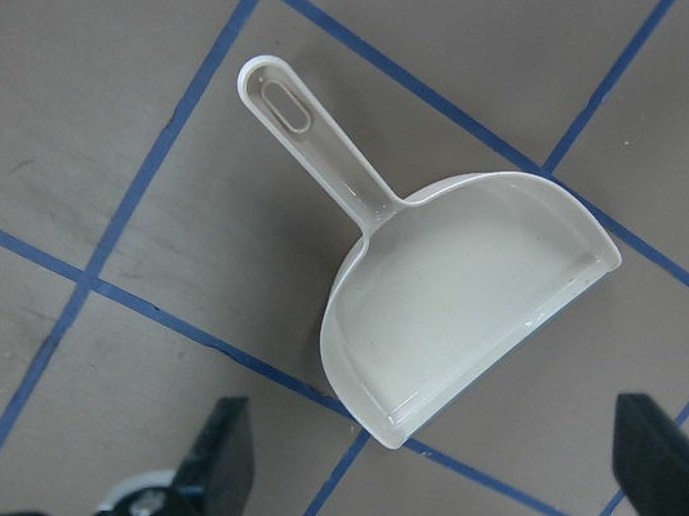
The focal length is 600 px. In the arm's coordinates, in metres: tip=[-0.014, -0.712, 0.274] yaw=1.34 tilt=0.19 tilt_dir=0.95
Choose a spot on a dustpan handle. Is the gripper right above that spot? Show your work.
Dustpan handle: at (272, 90)
Where the gripper would land: (344, 200)
Offset right in the picture: about -0.044 m
Offset up in the picture: about 0.075 m
Picture right, in the arm's axes = (cos(yaw), sin(yaw)) = (cos(1.34), sin(1.34)) = (0.229, 0.973)
Picture up, in the arm's axes = (-sin(yaw), cos(yaw)) = (-0.973, 0.229)
Move = offset right * picture right + offset up * picture up = -0.044 * (0.229, 0.973) + 0.075 * (-0.973, 0.229) = (-0.083, -0.026) m
New position = tip + move = (-0.014, -0.712) + (-0.083, -0.026) = (-0.097, -0.738) m
Distance to move = sqrt((-0.083)^2 + (-0.026)^2) = 0.087 m
Lined up (within 0.02 m)? 0.087 >= 0.02, so no
